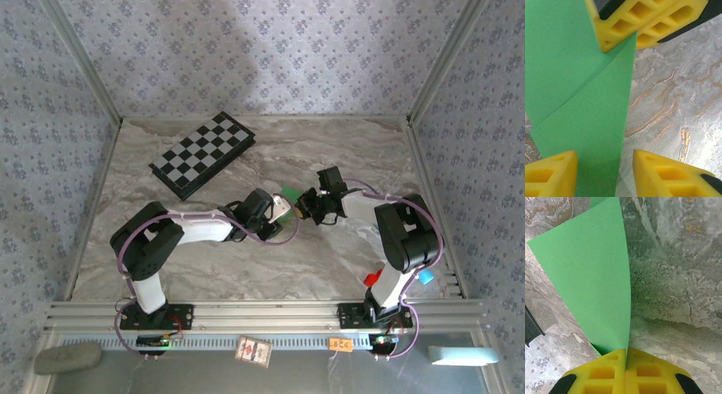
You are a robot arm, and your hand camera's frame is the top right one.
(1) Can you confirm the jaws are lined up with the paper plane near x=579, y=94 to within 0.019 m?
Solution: no
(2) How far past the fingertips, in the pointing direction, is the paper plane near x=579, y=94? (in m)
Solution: 0.041 m
